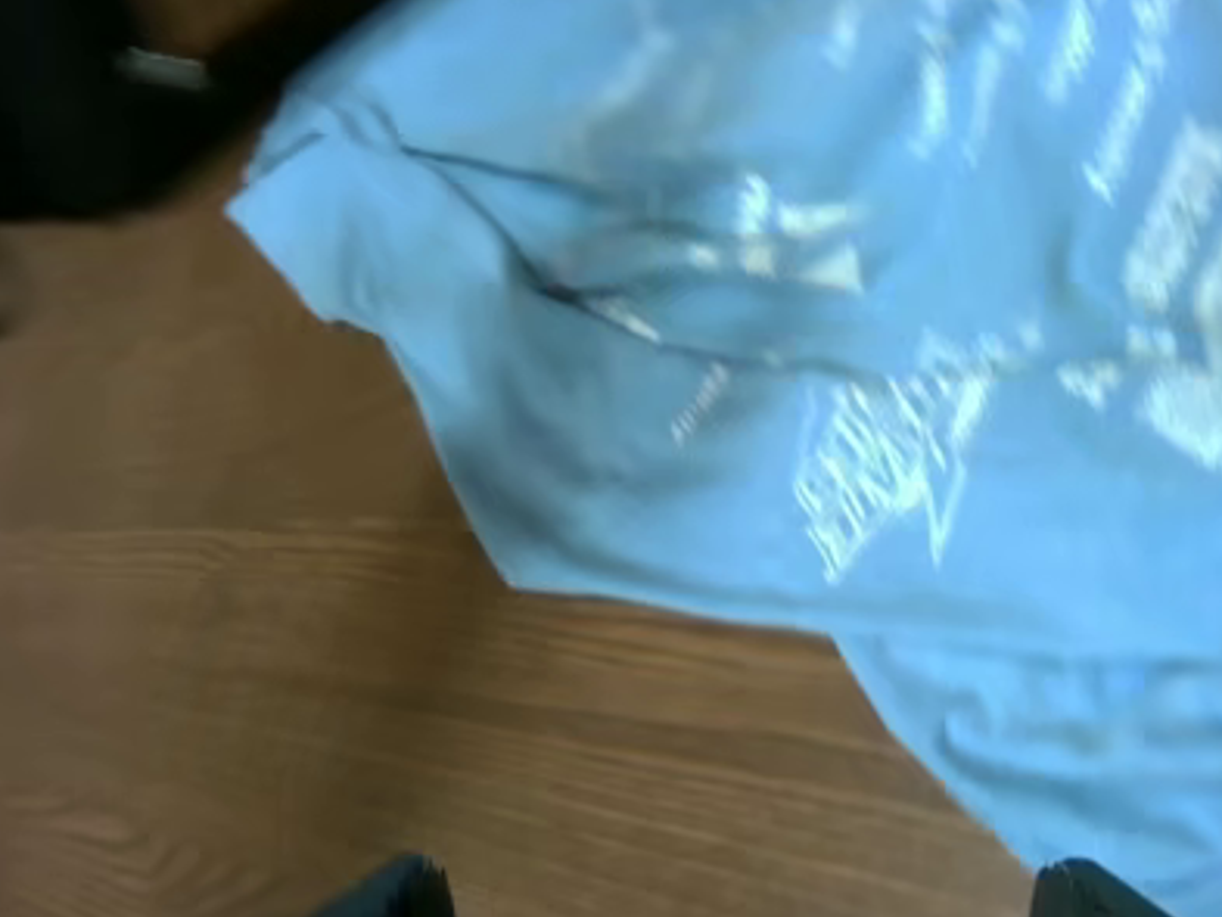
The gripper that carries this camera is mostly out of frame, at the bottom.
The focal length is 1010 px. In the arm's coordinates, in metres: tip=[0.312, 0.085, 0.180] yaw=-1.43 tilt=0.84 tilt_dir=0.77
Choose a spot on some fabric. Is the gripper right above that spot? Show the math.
Fabric: at (1052, 337)
Spot straight below the gripper: (1151, 824)
Gap right in the picture: about -0.016 m
Gap up in the picture: about 0.130 m
Picture right, in the arm's axes = (cos(yaw), sin(yaw)) = (cos(-1.43), sin(-1.43)) = (0.140, -0.990)
Picture up, in the arm's axes = (-sin(yaw), cos(yaw)) = (0.990, 0.140)
Move = gap right * picture right + gap up * picture up = -0.016 * (0.140, -0.990) + 0.130 * (0.990, 0.140) = (0.126, 0.034) m
Goal = tip + move = (0.312, 0.085) + (0.126, 0.034) = (0.438, 0.119) m
Distance to move = sqrt(0.126^2 + 0.034^2) = 0.131 m
Lined up (within 0.02 m)? 0.131 >= 0.02, so no
